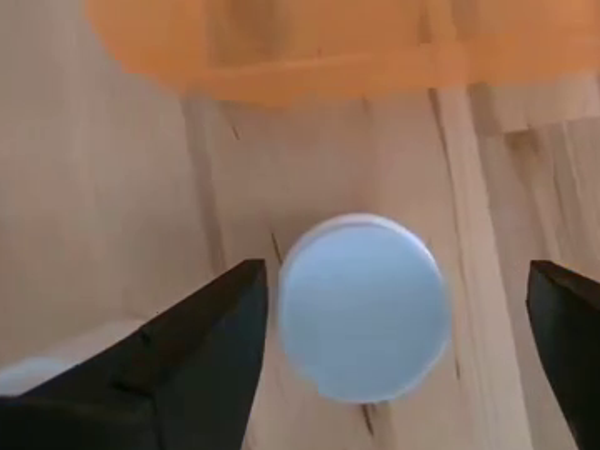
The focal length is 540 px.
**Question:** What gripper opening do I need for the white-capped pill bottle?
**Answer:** Roughly 3.6 centimetres.

